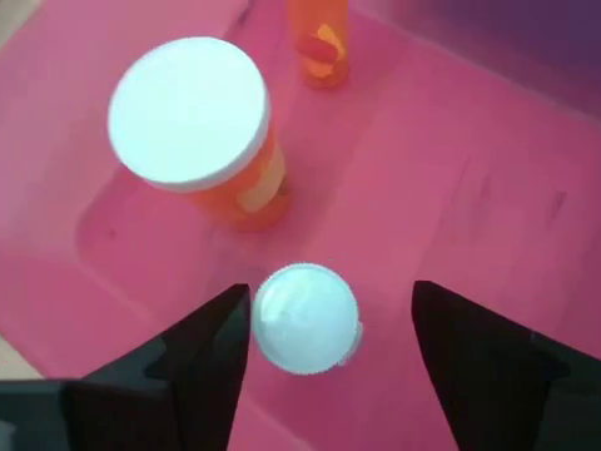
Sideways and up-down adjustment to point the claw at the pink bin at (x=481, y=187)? The lateral and vertical move bringing the gripper in line with the pink bin at (x=481, y=187) is 67 mm to the right and 16 mm up.
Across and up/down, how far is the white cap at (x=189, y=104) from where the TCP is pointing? Aligning the claw with the white cap at (x=189, y=104) in the end effector's frame takes 39 mm to the left and 50 mm up.
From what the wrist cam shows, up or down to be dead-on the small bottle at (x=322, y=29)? From the wrist cam's viewpoint, getting the tool on the small bottle at (x=322, y=29) means going up.
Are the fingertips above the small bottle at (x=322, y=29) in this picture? No.
